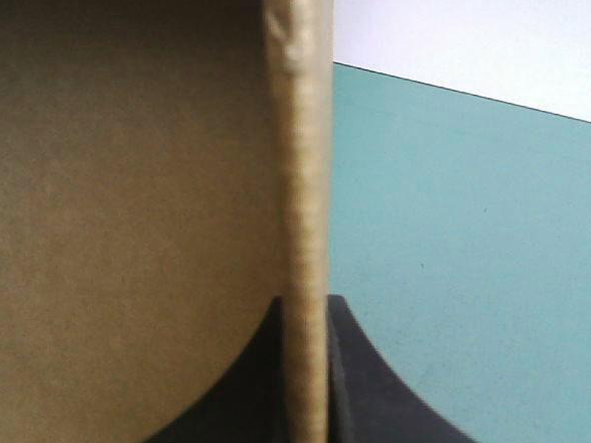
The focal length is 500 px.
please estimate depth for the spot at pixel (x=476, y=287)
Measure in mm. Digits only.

456

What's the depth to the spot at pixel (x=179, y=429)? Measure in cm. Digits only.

6.9

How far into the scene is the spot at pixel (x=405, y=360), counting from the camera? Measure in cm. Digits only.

42.9

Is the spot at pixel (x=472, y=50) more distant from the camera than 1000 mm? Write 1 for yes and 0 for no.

0

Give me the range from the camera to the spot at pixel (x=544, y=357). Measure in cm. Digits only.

42.7

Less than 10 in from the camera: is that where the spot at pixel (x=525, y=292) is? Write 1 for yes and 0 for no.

0

